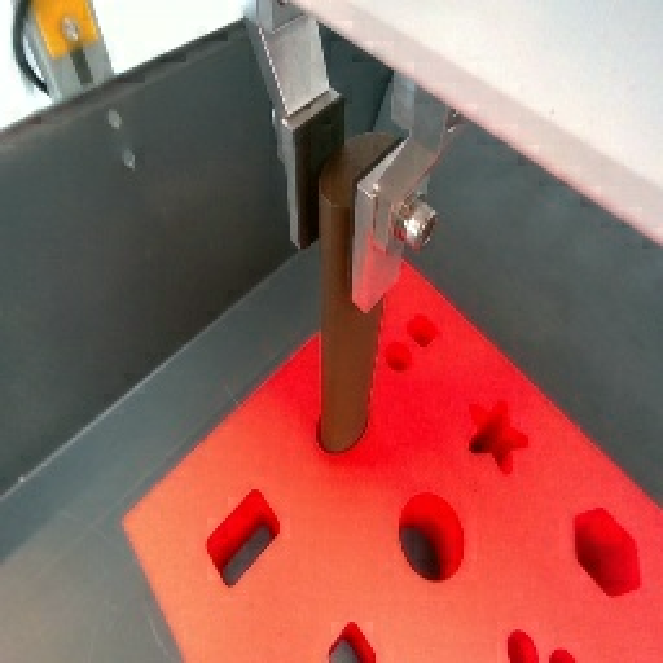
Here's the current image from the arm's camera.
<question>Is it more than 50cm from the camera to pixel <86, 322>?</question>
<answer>No.</answer>
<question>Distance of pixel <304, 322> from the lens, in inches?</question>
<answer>Approximately 13in.</answer>
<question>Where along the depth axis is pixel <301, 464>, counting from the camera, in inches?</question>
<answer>Close to 9in.</answer>
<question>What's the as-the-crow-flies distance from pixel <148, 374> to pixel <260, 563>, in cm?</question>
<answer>That's roughly 16cm.</answer>
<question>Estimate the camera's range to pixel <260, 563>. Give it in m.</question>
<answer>Its depth is about 0.21m.</answer>
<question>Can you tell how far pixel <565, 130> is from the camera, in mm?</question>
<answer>62mm from the camera.</answer>
